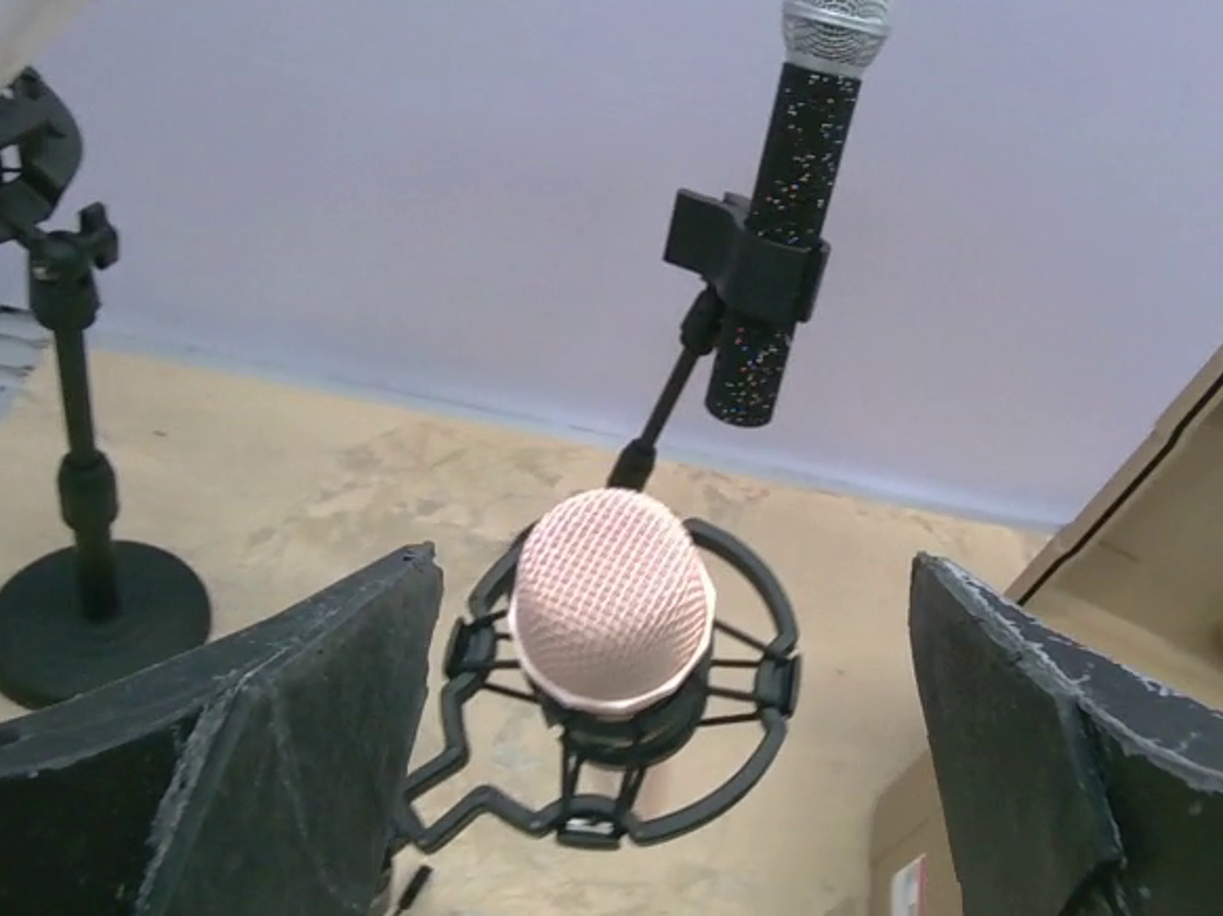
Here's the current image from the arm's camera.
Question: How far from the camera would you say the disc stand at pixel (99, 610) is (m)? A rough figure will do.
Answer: 0.50 m

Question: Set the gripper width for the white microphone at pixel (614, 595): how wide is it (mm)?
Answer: 47 mm

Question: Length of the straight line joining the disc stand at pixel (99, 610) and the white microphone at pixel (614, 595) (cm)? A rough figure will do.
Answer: 44 cm

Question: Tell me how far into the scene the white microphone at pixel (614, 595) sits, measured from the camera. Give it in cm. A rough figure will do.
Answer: 20 cm

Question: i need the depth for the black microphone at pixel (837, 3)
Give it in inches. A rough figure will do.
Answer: 16 in

